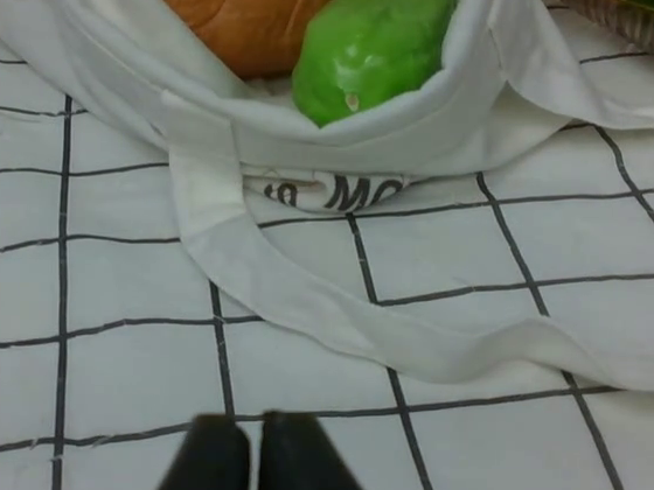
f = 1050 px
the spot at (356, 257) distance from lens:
337 millimetres
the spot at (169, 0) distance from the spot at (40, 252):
97 millimetres
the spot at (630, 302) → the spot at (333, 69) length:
113 millimetres
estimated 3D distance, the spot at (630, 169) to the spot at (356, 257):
105 millimetres
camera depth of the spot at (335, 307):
310 millimetres
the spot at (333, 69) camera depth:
317 millimetres
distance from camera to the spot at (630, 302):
327 millimetres
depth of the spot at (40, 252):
336 millimetres
